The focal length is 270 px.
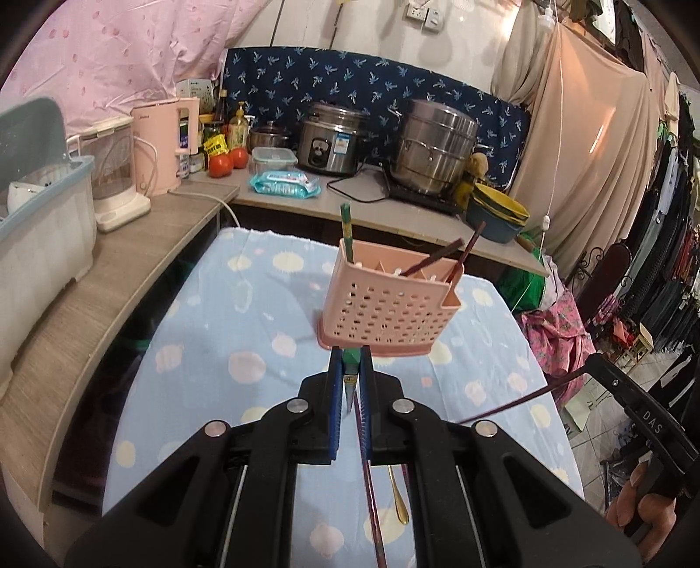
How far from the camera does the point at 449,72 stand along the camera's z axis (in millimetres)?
931

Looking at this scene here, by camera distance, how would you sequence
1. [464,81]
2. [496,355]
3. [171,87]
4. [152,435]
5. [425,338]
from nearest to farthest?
1. [152,435]
2. [425,338]
3. [496,355]
4. [171,87]
5. [464,81]

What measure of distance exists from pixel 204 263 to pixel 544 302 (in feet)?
3.909

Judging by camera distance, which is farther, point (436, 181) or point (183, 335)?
point (436, 181)

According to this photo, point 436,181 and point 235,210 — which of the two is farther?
point 436,181

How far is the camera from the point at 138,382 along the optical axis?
0.806 feet

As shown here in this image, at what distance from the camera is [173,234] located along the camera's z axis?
0.423m

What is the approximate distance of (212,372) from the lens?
293mm

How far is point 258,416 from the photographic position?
27.1 centimetres

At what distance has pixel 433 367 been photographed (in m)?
0.394

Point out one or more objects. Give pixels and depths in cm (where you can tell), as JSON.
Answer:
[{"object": "rice cooker", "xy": [333, 140], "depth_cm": 82.8}, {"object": "plastic bin", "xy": [44, 236]}, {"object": "gold spoon", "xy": [397, 498], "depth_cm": 22.8}, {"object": "steel steamer pot", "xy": [433, 147], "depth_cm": 76.7}, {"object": "green chopstick", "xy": [351, 359], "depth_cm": 11.6}, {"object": "wooden shelf", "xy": [131, 262], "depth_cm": 33.8}]

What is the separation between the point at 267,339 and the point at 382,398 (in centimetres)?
30.4

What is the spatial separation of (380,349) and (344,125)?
2.557 feet

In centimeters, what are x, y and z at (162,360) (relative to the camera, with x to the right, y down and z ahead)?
(-24.8, 10.2, 27.9)

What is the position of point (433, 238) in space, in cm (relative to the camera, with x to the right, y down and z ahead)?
(23.2, -12.7, 72.5)

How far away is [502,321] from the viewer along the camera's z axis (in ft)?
1.768

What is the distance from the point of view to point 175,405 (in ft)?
0.799

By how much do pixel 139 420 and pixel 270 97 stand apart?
1260mm
